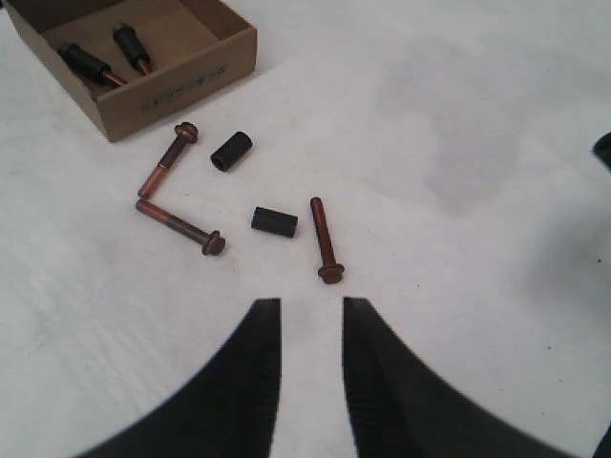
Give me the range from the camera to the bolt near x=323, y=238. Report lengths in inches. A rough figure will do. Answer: 15 inches.
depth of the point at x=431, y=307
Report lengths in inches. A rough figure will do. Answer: 15 inches.
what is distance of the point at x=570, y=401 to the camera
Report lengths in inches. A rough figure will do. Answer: 14 inches.
